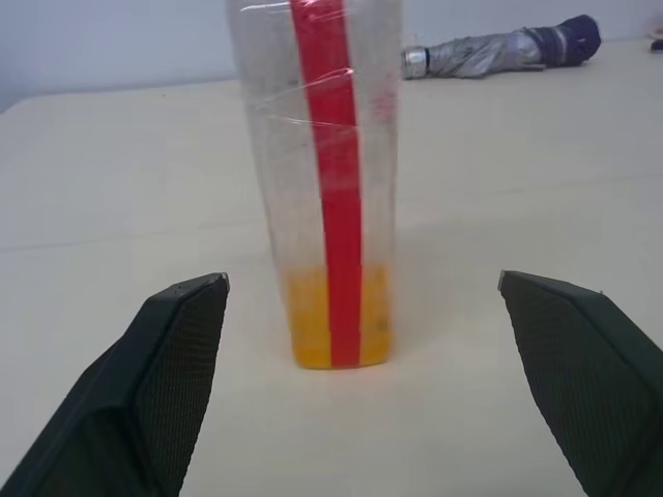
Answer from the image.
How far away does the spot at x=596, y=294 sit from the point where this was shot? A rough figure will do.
0.08 metres
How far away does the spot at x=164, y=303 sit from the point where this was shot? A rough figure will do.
0.08 metres
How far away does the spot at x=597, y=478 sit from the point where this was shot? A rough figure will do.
0.07 metres
